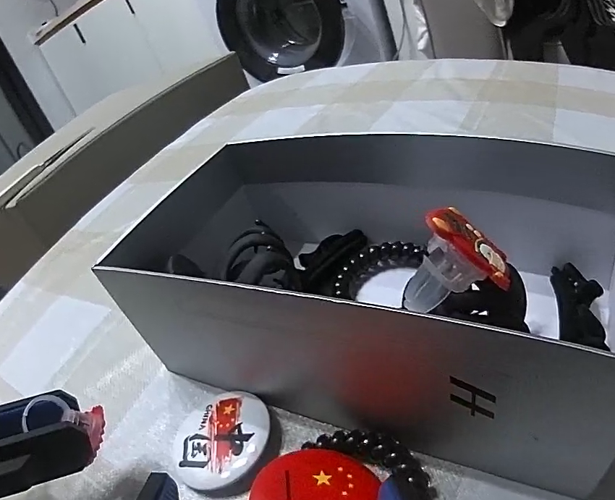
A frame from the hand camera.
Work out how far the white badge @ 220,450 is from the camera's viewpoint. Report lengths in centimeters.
14.4
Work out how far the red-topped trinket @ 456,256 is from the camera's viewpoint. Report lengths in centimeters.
11.2
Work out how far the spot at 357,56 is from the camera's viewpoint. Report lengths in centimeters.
131.6
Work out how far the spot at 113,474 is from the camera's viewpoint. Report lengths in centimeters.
15.4
